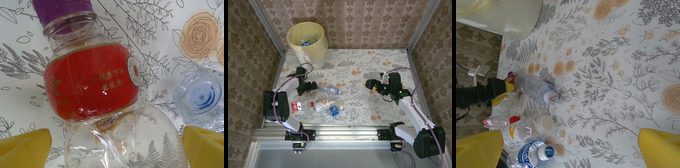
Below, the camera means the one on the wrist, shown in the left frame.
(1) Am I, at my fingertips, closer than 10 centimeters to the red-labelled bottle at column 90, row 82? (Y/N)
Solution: Y.
